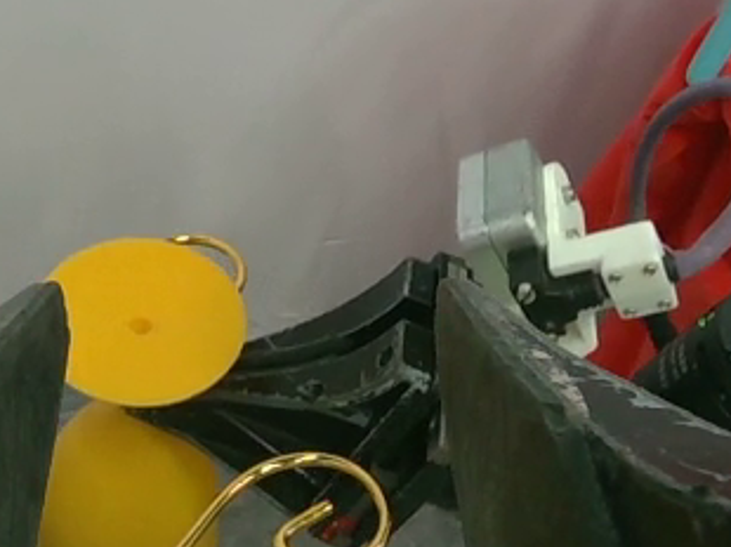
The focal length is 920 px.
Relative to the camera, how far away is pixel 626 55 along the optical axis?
651 mm

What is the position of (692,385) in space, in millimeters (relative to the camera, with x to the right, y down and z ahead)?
(100, 34, 301)

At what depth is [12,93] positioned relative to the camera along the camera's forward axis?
0.49 m

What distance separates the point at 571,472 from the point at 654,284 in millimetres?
176

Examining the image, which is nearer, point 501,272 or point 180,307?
point 501,272

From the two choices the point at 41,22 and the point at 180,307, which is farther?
the point at 41,22

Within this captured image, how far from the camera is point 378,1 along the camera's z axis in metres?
0.54

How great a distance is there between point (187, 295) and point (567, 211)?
13.7 cm

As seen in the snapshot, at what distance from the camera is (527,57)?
615 mm

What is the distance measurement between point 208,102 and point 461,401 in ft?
1.43

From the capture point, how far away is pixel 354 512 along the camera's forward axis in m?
0.34

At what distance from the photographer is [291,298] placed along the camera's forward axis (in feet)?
2.22

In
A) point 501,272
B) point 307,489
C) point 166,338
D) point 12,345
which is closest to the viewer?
point 12,345

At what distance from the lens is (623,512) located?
0.255 feet

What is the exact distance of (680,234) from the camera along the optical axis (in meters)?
0.49

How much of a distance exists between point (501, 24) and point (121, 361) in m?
0.38

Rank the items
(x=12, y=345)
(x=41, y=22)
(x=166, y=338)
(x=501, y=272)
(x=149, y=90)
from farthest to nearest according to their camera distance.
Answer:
(x=149, y=90)
(x=41, y=22)
(x=166, y=338)
(x=501, y=272)
(x=12, y=345)

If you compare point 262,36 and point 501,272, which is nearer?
point 501,272

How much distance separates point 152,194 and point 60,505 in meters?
0.25

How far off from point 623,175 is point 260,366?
0.24 metres

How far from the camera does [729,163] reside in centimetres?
42.4

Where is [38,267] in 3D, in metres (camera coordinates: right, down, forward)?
(-0.209, -0.003, 0.572)

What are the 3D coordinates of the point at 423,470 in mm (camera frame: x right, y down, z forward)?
(17, 62, 306)
